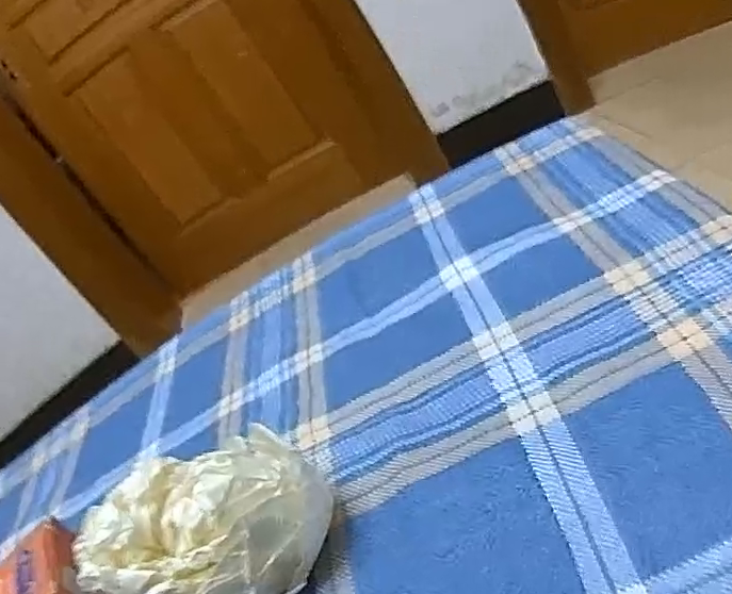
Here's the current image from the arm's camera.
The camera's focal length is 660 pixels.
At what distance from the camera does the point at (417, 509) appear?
Approx. 16.6 centimetres.
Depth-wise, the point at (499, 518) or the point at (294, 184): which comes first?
The point at (499, 518).
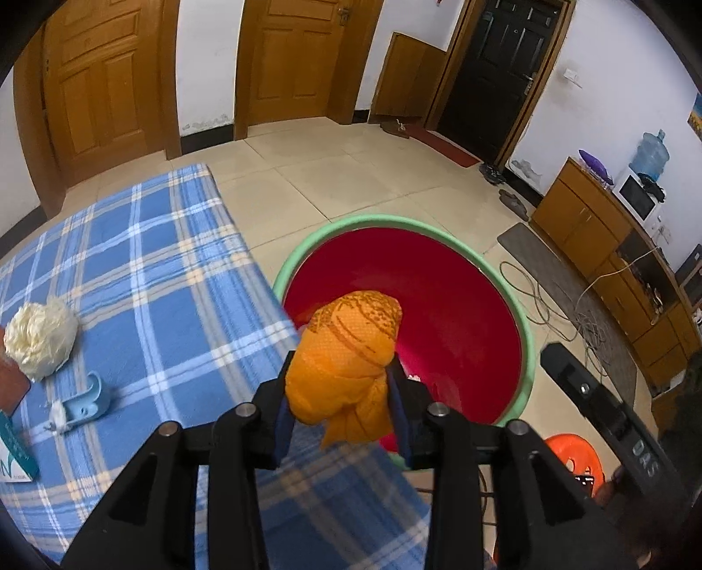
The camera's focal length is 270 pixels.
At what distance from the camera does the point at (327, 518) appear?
Approx. 10.2 centimetres.
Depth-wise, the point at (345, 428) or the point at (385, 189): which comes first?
The point at (345, 428).
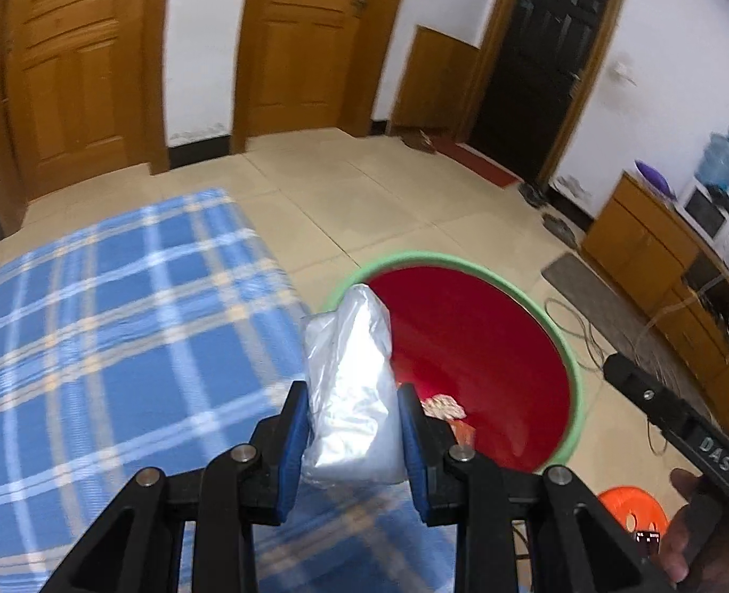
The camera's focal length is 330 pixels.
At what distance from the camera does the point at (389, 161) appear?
Approx. 184.4 centimetres.
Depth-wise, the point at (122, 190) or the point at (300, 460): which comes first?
The point at (300, 460).
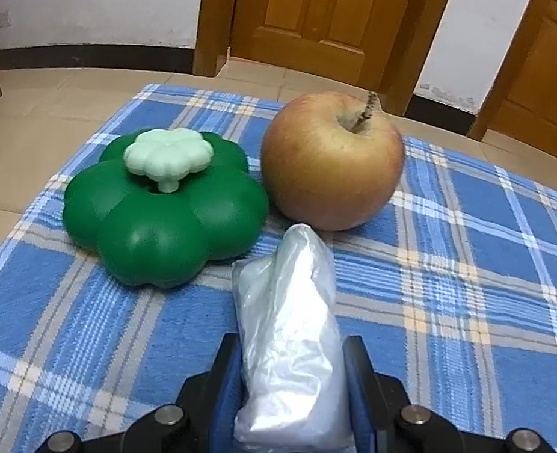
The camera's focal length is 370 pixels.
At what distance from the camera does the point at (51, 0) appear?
Approx. 126.3 centimetres.
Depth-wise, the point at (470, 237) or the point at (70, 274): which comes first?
The point at (70, 274).
